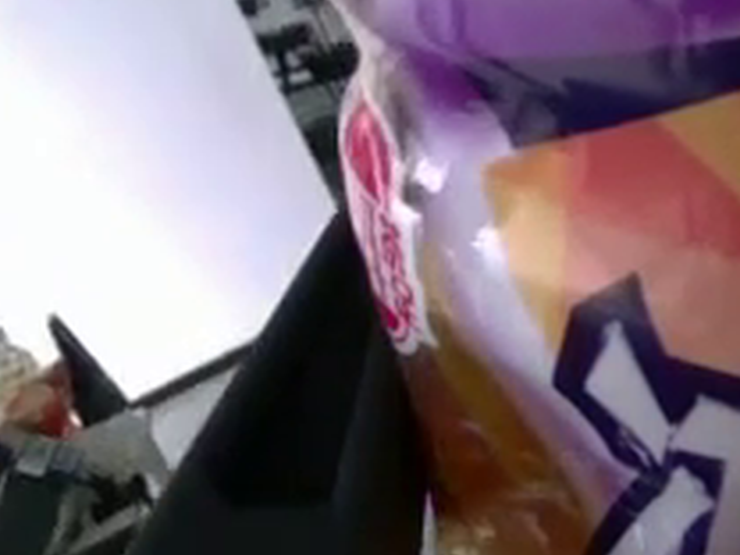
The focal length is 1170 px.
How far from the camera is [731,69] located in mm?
62

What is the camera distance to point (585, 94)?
0.065m

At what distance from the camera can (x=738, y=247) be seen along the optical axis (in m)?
0.066

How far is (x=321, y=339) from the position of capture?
0.096 meters
